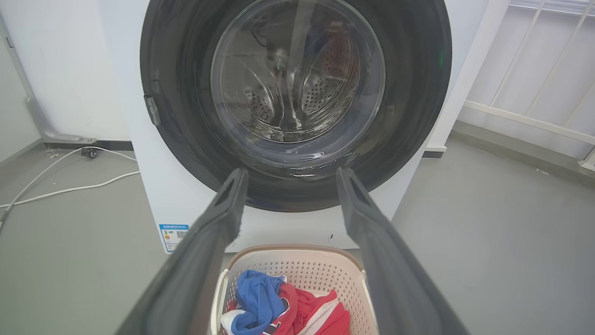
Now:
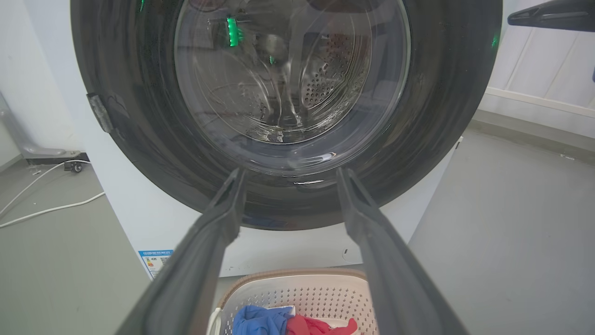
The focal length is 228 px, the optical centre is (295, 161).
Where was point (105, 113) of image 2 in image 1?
[156, 110]
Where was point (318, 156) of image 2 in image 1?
[311, 154]
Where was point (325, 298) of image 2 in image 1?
[311, 272]
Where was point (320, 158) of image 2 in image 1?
[313, 156]
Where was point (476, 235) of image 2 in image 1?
[447, 233]
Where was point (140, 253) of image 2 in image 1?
[160, 226]
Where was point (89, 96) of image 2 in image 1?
[146, 97]
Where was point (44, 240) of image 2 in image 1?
[65, 215]
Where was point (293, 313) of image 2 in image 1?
[285, 281]
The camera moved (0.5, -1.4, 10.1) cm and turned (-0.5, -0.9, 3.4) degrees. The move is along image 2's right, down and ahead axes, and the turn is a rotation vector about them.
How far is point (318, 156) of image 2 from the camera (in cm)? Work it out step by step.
In image 1: (311, 154)
Lens distortion: small
Corrected for the turn = (311, 154) rotated by (0.5, 0.9, -3.4) degrees = (314, 151)
Disparity in y = 151 - 156 = -5 px, too small to triangulate
Depth by eye ≈ 39.6 cm
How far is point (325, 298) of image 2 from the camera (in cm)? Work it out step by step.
In image 1: (311, 272)
Lens distortion: small
Corrected for the turn = (311, 272) rotated by (0.5, 0.9, -3.4) degrees = (321, 268)
Disparity in y = 268 - 298 = -30 px
Pixels from centre = 268 - 161 = 107 px
Depth = (focal length · move down - pixels from centre · move ahead) / disparity = (228 · (-1.4) - 107 · 10.1) / (-30) = (-319.2 - 1080.7) / (-30) = -1399.9 / (-30) = 46.7 cm
